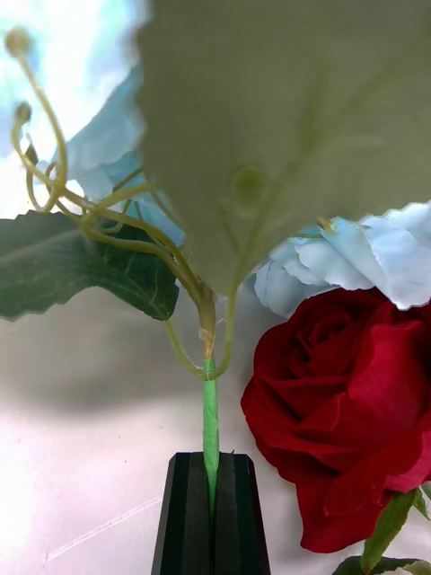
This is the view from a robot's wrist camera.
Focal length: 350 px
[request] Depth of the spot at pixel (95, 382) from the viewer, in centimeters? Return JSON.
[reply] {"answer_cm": 13.3}
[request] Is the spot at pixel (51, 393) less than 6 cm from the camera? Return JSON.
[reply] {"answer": false}
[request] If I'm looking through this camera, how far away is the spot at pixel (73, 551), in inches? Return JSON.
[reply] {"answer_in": 4.5}
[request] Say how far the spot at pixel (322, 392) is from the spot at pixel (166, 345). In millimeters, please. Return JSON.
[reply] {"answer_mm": 66}
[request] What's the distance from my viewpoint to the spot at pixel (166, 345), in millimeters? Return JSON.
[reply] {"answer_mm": 145}
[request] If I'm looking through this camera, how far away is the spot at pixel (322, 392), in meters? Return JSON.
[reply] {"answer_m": 0.105}
